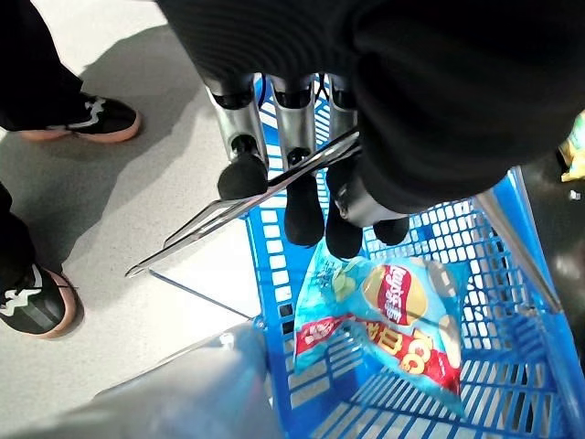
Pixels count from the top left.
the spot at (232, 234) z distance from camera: 23 in.
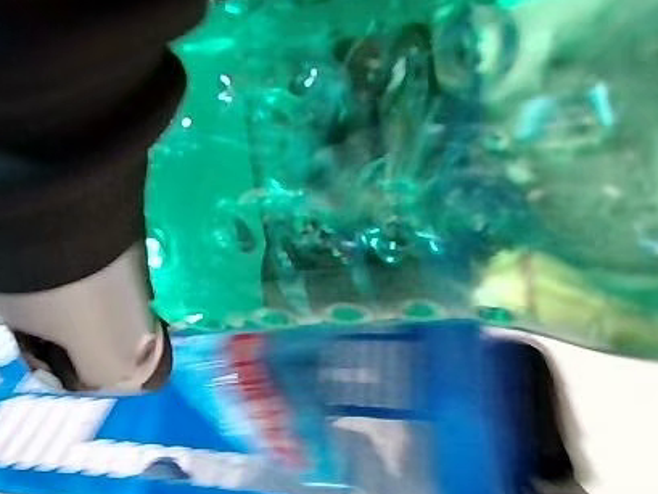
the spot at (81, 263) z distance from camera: 3 in.
